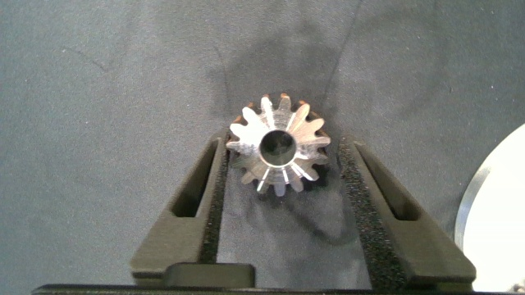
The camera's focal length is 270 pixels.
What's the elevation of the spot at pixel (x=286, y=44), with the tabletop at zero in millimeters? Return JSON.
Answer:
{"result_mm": 0}
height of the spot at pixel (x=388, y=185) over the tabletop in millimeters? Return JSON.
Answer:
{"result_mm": 45}
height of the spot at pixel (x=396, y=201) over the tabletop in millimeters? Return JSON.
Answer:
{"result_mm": 51}
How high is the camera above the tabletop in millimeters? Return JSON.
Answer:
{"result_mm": 130}
